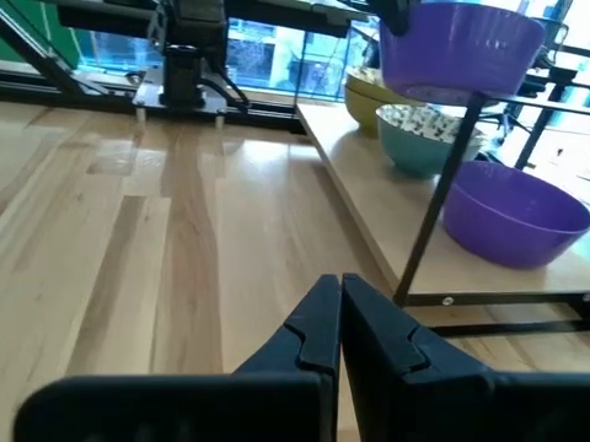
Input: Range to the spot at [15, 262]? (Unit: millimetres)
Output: 295 mm
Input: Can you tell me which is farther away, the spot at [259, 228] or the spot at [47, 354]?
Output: the spot at [259, 228]
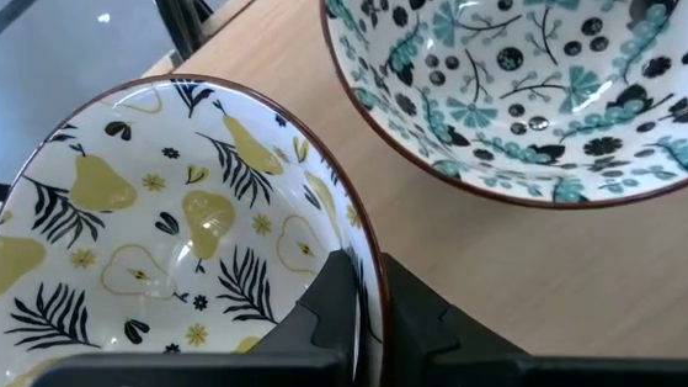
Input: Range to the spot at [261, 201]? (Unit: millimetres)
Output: 127 mm
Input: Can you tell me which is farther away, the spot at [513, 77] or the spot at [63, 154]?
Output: the spot at [513, 77]
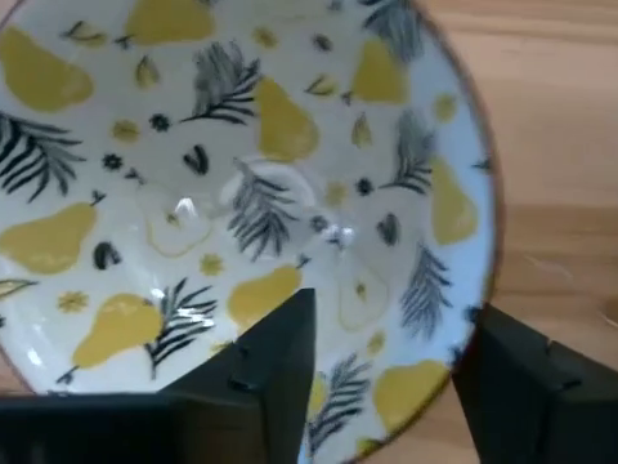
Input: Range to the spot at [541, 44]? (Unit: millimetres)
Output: 122 mm
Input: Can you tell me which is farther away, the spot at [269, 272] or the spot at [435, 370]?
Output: the spot at [269, 272]
